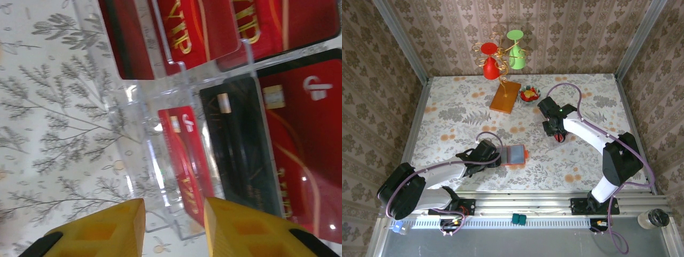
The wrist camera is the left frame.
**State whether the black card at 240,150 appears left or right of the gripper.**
right

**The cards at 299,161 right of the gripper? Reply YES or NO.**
YES

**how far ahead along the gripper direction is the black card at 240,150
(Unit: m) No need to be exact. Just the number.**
0.03

